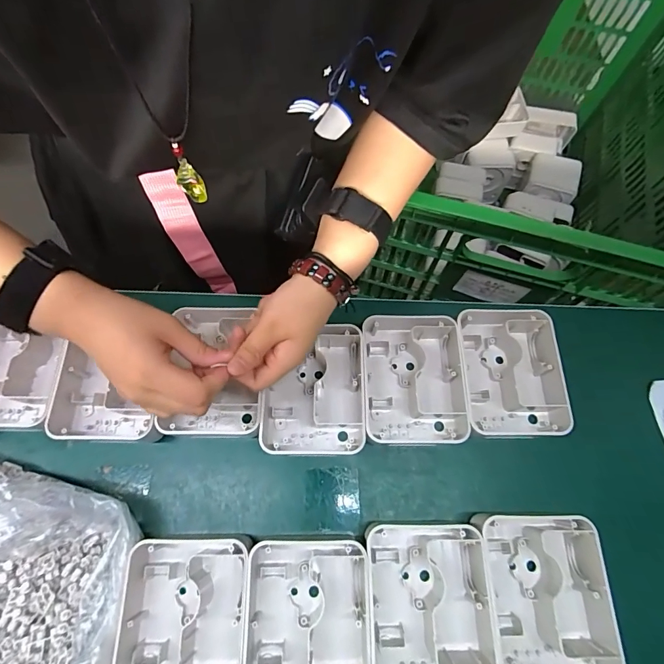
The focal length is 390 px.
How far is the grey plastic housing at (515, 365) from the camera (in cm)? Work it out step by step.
Opposite edges: (512, 309), (512, 437)
Physical size: about 13.3 cm
Apparent size = 437 - 309 = 128 px
Depth = focal length * physical size / apparent size = 390 * 13.3 / 128 = 40.5 cm
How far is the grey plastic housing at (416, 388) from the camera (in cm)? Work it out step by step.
Opposite edges: (416, 315), (416, 444)
Physical size: about 13.4 cm
Apparent size = 444 - 315 = 129 px
Depth = focal length * physical size / apparent size = 390 * 13.4 / 129 = 40.5 cm
